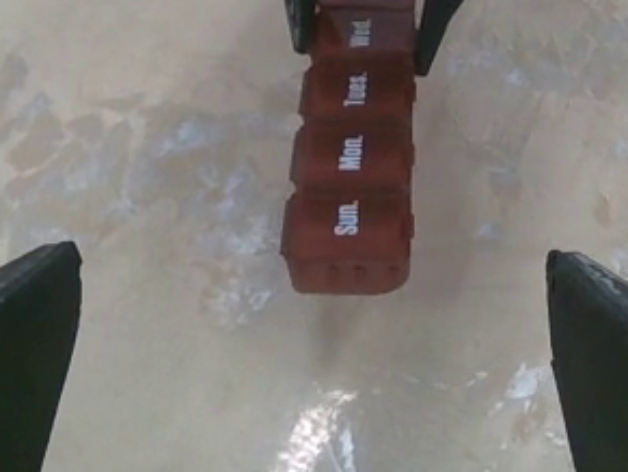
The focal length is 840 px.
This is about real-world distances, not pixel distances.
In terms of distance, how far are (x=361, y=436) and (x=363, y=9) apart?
0.157 m

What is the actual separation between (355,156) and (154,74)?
0.142 metres

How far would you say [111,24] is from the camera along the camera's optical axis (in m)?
0.391

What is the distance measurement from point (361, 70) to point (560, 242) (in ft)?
0.348

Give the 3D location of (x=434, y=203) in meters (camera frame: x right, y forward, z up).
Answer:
(0.049, 0.340, 0.014)

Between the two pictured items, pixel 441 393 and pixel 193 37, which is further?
pixel 193 37

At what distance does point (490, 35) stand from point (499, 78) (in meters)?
0.024

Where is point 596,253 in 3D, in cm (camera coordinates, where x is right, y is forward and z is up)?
(11.1, 32.6, -0.6)

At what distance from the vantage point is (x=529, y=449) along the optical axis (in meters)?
0.299

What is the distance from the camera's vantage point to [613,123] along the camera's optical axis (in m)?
0.349

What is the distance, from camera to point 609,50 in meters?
0.365

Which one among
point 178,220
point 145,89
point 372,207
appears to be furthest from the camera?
point 145,89

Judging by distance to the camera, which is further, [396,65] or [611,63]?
[611,63]

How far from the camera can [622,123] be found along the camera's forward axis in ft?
1.144

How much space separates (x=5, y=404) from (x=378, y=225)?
0.155m

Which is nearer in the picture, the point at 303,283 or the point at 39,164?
the point at 303,283

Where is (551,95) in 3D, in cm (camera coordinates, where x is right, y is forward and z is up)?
(10.3, 35.7, 6.1)

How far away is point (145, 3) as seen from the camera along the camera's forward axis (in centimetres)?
39.6

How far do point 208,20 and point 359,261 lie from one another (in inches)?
7.13

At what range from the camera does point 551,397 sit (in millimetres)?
305

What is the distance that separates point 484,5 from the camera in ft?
1.248

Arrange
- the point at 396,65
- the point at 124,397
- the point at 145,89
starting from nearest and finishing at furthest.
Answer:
1. the point at 396,65
2. the point at 124,397
3. the point at 145,89

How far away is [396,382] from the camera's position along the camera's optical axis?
312mm
